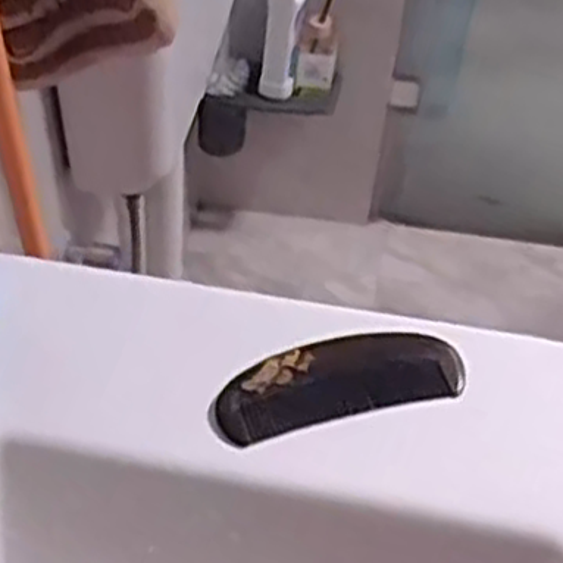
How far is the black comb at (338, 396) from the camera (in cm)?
57.8
